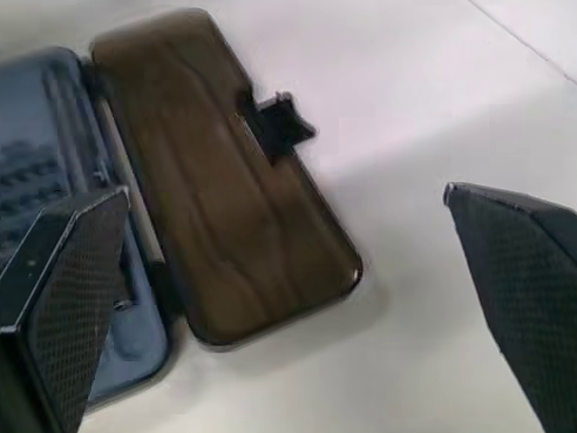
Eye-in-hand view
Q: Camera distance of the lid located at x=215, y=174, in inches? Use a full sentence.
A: The distance from the camera to the lid located at x=215, y=174 is 9.2 in.
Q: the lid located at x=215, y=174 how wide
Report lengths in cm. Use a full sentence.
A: The width across the lid located at x=215, y=174 works out to 9.5 cm.
